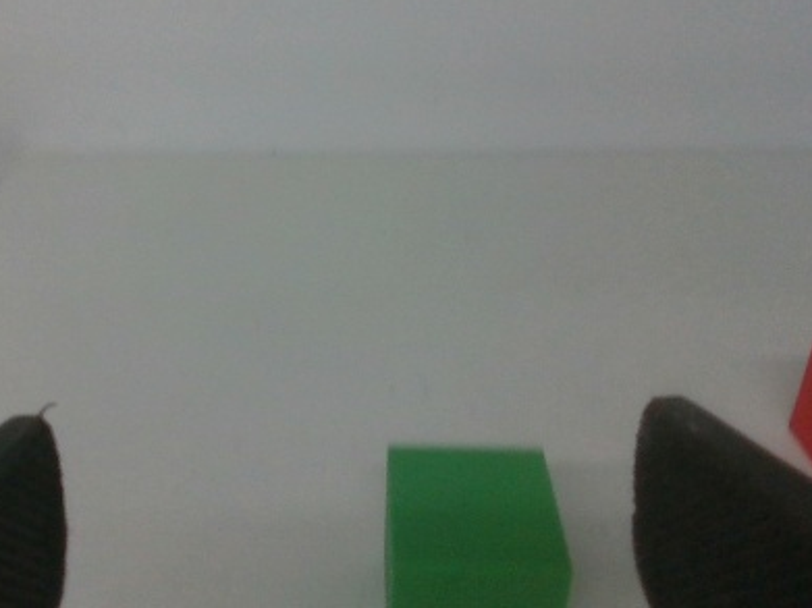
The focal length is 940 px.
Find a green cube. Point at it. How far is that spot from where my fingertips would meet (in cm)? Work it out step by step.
Where the fingertips would meet: at (348, 479), depth ≈ 11.9 cm
Green cube: at (476, 546), depth ≈ 27.8 cm
Forward = object depth − fingertip depth = 27.8 − 11.9 = 15.9 cm
Right of the fingertips ≈ 4.3 cm
Down from the fingertips ≈ 6.1 cm
Distance = √(forward² + right² + down²) = √(15.9² + 4.3² + 6.1²) = 17.6 cm
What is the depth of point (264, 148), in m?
0.652
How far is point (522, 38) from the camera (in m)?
0.615
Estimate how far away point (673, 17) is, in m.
0.612
